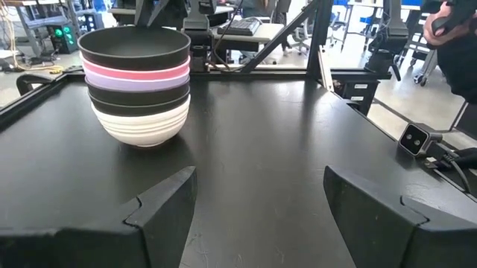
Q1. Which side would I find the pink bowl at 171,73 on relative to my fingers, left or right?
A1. Left.

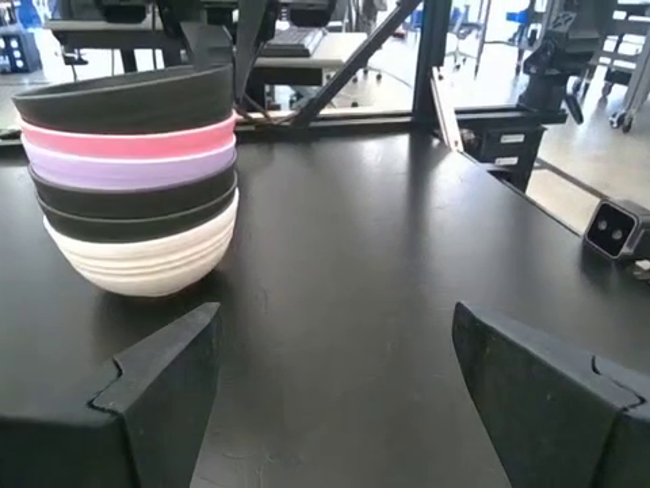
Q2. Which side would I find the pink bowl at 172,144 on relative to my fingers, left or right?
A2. Left.

